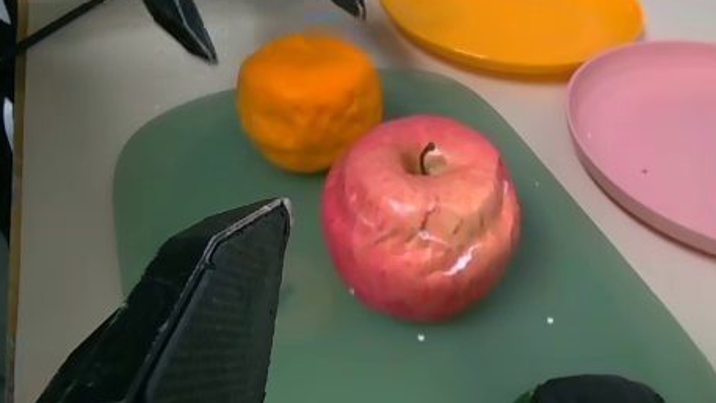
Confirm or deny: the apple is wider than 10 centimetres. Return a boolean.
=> false
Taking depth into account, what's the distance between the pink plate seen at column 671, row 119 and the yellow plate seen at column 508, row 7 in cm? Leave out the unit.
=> 16.3
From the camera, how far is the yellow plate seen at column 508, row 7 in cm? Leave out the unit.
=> 47.7
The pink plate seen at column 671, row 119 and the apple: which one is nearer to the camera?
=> apple
